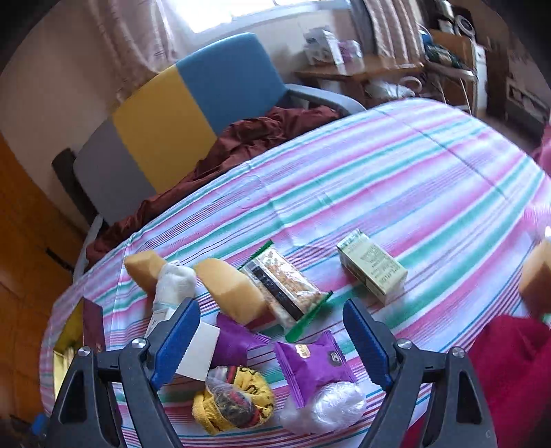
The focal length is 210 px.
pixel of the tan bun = (231, 289)
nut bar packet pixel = (286, 286)
